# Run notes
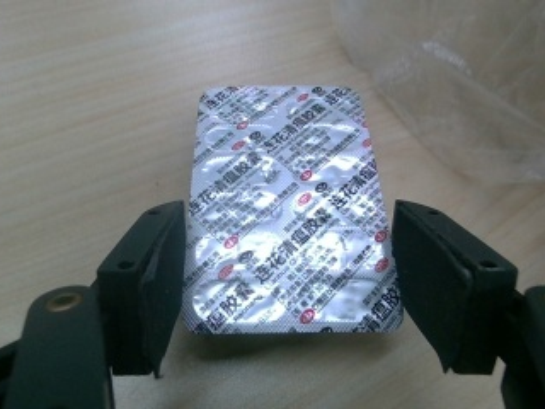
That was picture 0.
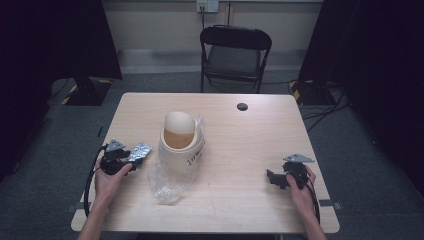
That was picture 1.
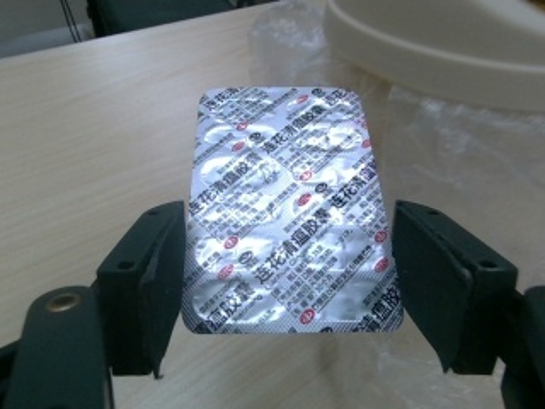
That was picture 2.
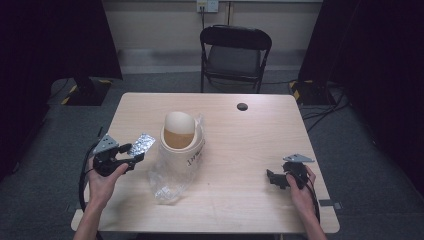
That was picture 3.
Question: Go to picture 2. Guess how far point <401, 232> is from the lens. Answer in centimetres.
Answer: 9.4 cm or so.

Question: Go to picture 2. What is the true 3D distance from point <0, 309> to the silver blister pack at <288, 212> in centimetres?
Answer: Somewhere around 18.3 cm.

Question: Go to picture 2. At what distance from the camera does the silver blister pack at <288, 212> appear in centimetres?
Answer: It's roughly 10.2 cm from the lens.

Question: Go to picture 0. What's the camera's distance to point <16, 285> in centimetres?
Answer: Somewhere near 11.2 cm.

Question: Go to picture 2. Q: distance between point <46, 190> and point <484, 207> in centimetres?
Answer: approx 26.0 cm

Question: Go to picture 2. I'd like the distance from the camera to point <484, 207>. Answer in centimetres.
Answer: Its depth is about 14.7 cm.

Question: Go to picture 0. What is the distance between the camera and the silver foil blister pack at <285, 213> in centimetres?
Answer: Maybe 9.9 cm.

